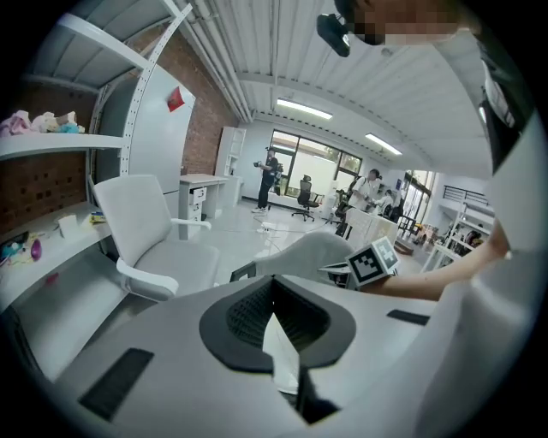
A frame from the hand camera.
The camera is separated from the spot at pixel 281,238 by 83in.
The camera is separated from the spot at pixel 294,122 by 131in.
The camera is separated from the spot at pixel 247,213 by 112in.
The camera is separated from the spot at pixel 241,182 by 134in.
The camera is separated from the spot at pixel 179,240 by 32in.
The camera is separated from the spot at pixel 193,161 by 74in.
